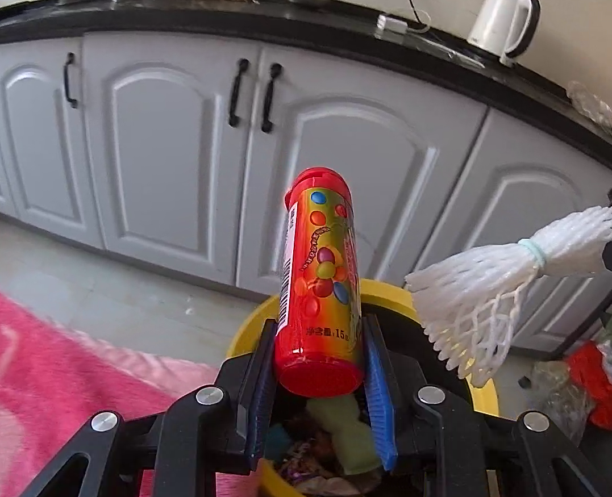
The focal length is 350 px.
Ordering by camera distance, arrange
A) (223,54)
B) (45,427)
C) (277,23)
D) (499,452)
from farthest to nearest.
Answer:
(223,54)
(277,23)
(45,427)
(499,452)

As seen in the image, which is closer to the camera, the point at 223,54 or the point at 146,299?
the point at 223,54

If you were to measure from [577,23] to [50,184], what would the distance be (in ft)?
5.582

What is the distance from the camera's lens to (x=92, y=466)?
52 mm

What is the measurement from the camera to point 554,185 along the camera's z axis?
22.08 inches

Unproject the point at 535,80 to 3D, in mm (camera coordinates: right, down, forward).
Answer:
(721, -533, 841)

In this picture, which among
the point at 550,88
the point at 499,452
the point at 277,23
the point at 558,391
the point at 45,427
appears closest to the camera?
the point at 499,452

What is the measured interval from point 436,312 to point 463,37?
3.482ft

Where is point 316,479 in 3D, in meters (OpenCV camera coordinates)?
(0.011, 0.291, 0.371)

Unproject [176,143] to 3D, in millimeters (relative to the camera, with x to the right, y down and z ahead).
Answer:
(-260, -209, 645)

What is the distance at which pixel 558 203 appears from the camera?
58.2 centimetres

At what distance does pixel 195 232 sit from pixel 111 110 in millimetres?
344

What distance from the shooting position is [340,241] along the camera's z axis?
12.4cm

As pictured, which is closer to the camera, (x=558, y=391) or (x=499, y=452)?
(x=499, y=452)

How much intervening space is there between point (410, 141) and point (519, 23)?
0.529m

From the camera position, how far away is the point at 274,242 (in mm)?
771

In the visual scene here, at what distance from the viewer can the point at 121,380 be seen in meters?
0.206

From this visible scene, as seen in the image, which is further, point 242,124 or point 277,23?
point 242,124

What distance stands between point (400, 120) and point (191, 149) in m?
0.399

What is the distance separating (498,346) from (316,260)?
10.9 centimetres

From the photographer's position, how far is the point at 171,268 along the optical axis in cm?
92.5

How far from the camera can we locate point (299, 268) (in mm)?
116

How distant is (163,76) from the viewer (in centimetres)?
55.5
